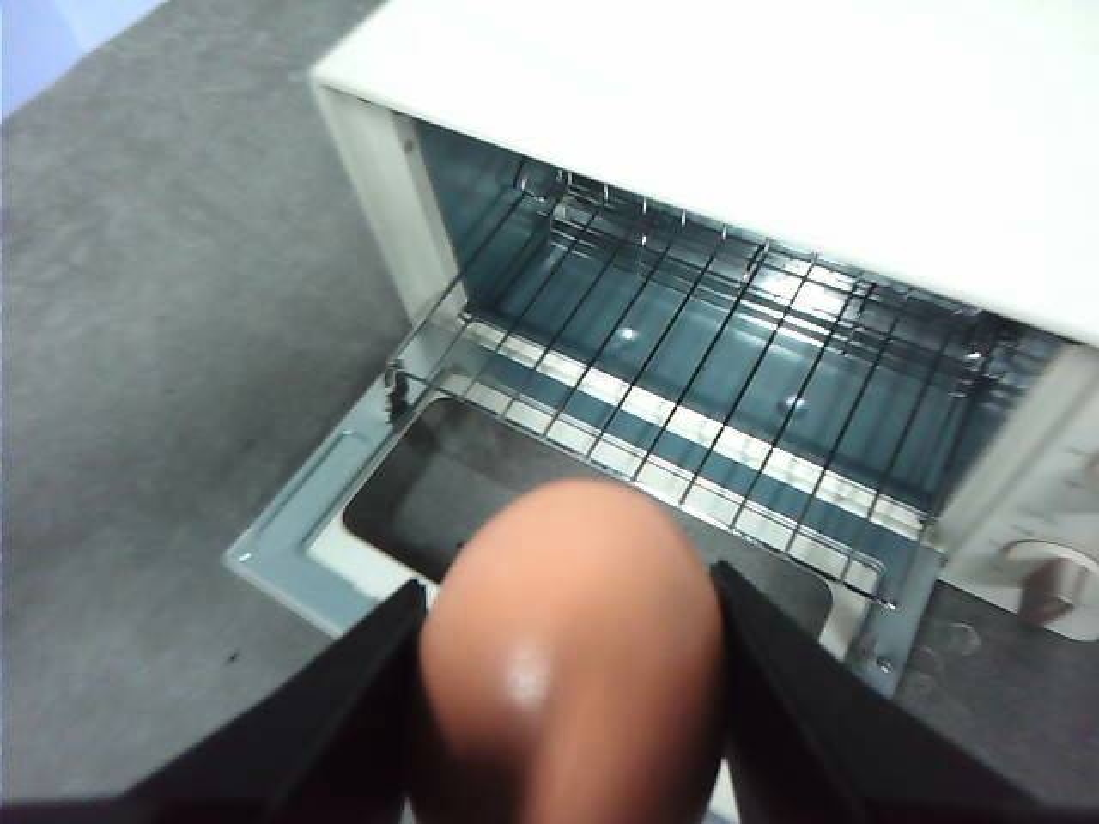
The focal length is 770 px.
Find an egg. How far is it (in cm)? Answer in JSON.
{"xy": [570, 702], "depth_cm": 8.7}
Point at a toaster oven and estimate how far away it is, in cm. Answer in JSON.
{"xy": [880, 428], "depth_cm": 40.2}
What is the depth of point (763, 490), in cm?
38.5
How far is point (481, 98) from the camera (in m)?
0.29
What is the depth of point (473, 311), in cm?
42.2
